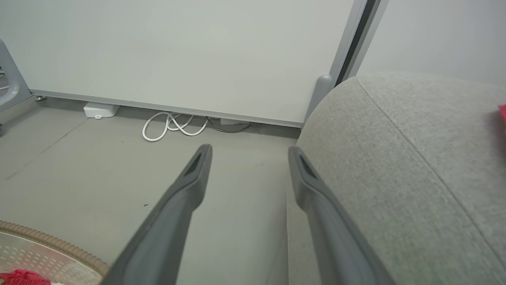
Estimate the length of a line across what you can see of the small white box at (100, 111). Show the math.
Actual size: about 9.8 cm
Edge pixels: (84, 109), (115, 113)
Apparent size = sqrt((115 - 84)^2 + (113 - 109)^2) = 31 px
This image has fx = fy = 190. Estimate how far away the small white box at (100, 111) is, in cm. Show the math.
Depth = focal length * actual size / apparent size = 190 * 9.8 / 31 = 60.1 cm
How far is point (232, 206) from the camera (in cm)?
45.4
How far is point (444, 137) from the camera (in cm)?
12.8
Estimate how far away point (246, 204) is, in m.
0.462
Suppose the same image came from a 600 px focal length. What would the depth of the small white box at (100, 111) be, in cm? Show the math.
Depth = focal length * actual size / apparent size = 600 * 9.8 / 31 = 189.7 cm
